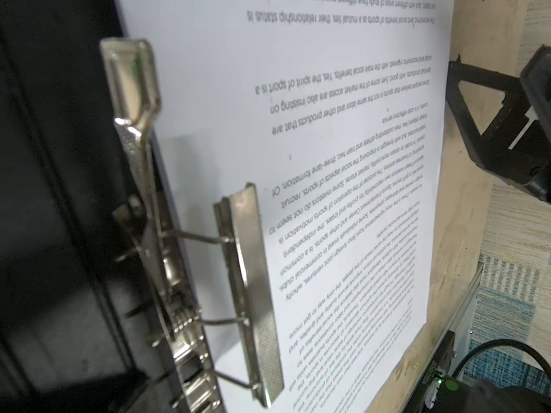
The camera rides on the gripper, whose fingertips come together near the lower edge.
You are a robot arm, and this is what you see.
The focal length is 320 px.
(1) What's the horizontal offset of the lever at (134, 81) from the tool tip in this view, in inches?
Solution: That's 1.6 inches left.
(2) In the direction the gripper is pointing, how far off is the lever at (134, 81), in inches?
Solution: Something like 0.6 inches.
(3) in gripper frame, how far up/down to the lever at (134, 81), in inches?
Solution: You'd move 3.2 inches up.
